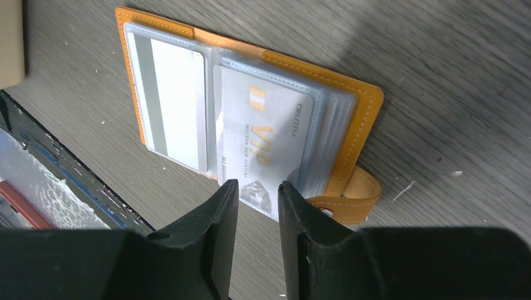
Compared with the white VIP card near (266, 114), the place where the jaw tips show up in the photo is lower.
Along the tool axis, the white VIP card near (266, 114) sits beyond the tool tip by 16 mm.
